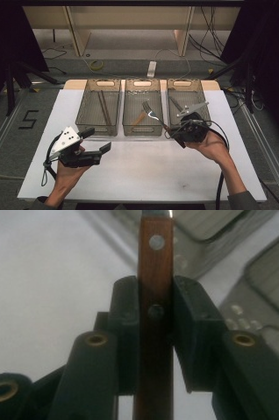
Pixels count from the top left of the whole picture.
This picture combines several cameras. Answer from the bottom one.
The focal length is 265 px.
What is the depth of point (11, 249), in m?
0.26
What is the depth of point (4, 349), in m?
0.22
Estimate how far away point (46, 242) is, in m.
0.26
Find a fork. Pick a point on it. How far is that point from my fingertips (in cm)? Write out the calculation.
Where the fingertips would meet: pixel (152, 294), depth: about 11.2 cm
Fork: pixel (155, 255), depth: about 8.6 cm
Forward = object depth - fingertip depth = 8.6 - 11.2 = -2.6 cm
Right of the fingertips: about -0.1 cm
Down from the fingertips: about -1.4 cm
Total distance = sqrt(forward^2 + right^2 + down^2) = sqrt((-2.6)^2 + (-0.1)^2 + (-1.4)^2) = 3.0 cm
